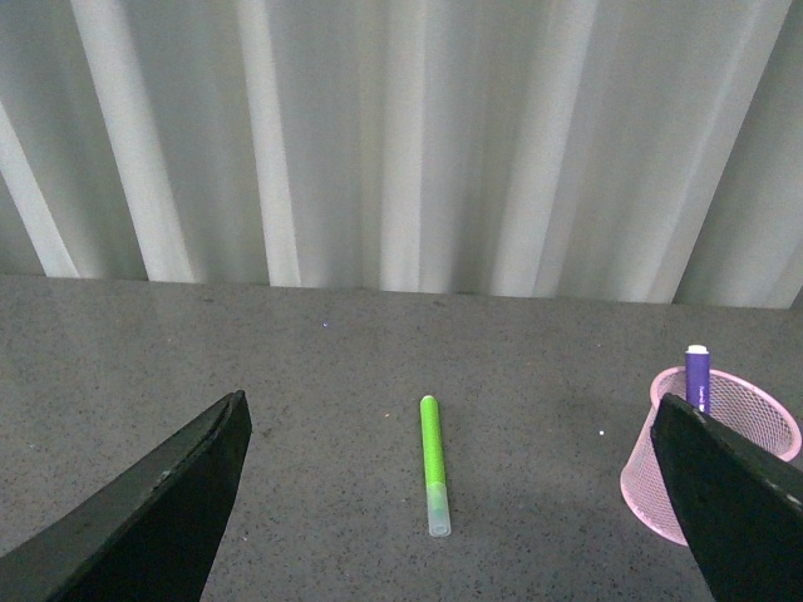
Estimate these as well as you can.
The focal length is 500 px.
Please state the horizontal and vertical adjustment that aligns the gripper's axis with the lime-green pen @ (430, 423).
18 mm to the right and 238 mm down.
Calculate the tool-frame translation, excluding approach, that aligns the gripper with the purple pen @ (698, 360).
205 mm to the right and 142 mm down.
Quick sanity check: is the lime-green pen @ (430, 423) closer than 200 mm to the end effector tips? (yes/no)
No.
